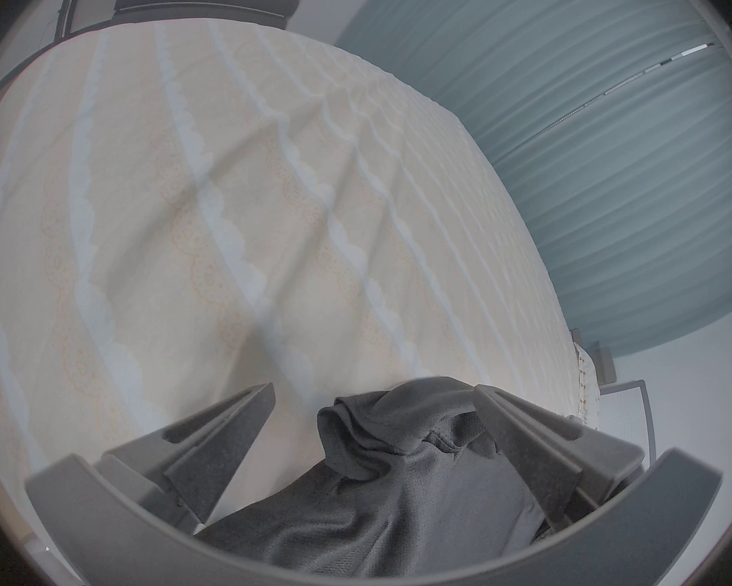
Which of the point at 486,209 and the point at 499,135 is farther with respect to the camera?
the point at 499,135

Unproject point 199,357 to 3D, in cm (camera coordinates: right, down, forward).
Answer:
(-7.6, 3.0, 8.3)

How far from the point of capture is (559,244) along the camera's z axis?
3.383 feet

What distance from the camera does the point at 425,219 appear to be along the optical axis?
234 mm

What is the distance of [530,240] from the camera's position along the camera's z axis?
0.81 metres

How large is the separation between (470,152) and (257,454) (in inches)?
34.71

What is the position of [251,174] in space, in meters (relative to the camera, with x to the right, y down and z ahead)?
(-0.077, -0.078, 0.122)

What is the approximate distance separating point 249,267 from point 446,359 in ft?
0.56

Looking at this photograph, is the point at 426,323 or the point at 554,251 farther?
the point at 554,251

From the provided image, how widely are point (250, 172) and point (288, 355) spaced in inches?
4.69

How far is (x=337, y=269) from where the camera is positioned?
142mm

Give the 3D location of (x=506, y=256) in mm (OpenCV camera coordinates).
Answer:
(304, -78, 413)

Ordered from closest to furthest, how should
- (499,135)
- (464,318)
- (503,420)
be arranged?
(503,420), (464,318), (499,135)

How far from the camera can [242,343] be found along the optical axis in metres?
0.10

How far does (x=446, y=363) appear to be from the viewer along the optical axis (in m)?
0.18

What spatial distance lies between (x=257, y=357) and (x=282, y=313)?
2.6 cm

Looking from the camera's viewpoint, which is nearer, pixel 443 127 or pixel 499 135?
pixel 443 127

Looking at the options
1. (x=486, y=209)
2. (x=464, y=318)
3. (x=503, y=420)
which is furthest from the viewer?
(x=486, y=209)

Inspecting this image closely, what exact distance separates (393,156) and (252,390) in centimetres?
27.9

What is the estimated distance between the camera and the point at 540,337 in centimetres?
42.7

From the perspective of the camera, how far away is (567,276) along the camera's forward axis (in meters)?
1.08

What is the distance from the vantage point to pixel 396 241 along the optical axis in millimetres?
189

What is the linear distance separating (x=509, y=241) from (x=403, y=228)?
437 mm
